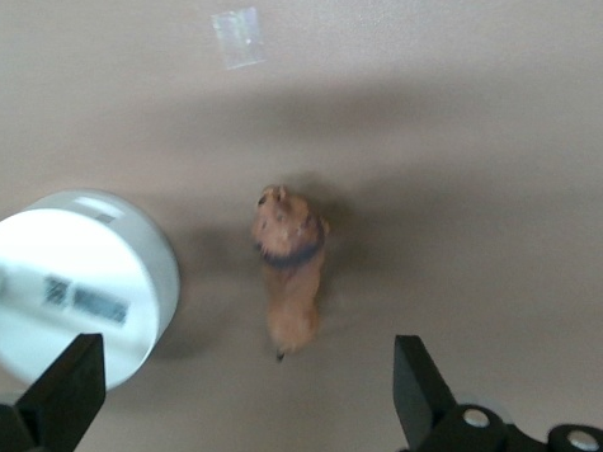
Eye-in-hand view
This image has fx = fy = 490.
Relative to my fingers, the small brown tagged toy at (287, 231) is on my right.
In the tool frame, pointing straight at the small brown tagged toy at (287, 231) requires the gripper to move up.
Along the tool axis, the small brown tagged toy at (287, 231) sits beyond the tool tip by 5.1 centimetres.
